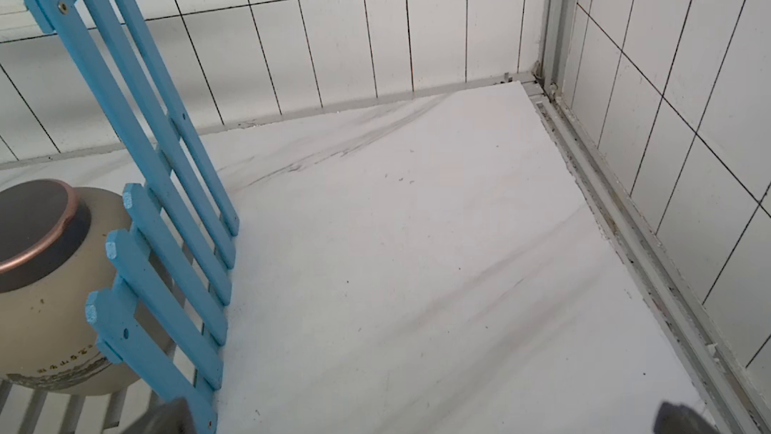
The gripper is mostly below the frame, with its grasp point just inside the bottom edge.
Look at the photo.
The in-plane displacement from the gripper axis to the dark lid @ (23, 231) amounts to 24.2 centimetres to the left and 7.8 centimetres down.
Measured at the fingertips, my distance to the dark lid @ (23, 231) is 30.9 centimetres.
